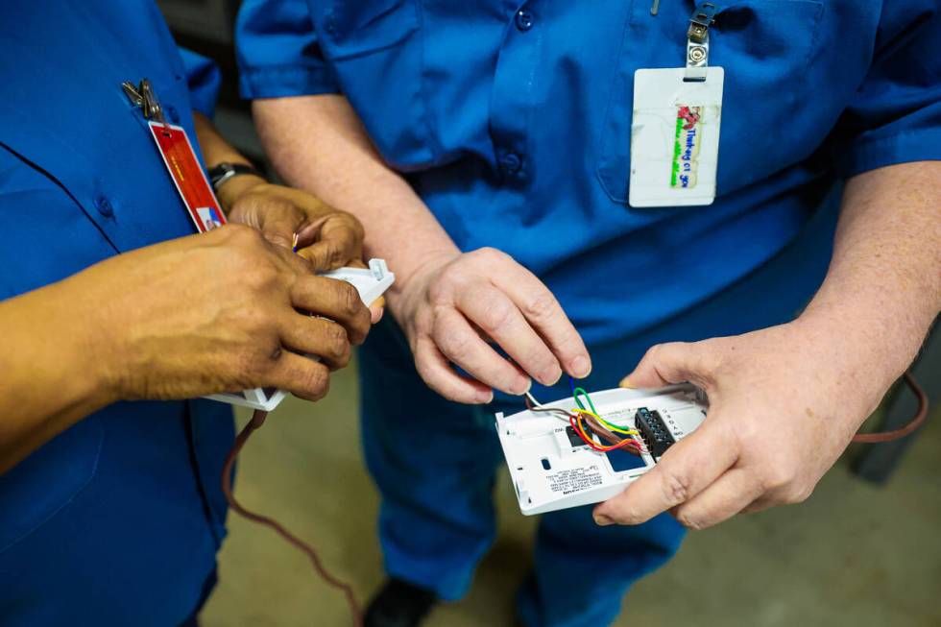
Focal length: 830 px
How long would the id badge @ (675, 137) be if I held it up to a ruler? I need it in centimetres. -> 8.6 cm
For my lab report, what is the width of the id badge @ (675, 137)? I need it in centimetres. -> 5.4 cm
What's the as-the-crow-flies distance from the red cable @ (276, 524) to the id badge @ (675, 137)? I need it in centimetres. -> 40.1 cm
In this image, which is closer: the red cable @ (276, 524) or the yellow wire @ (606, 422)? -> the yellow wire
What's the range from the camera to the bundle of colored wires @ (592, 424)? I need it in centimetres. -> 51.3 cm
If you measured straight from the bundle of colored wires @ (592, 424) to the yellow wire @ (606, 422) with a ruler, what would you get? I need it in centimetres. -> 0.8 cm
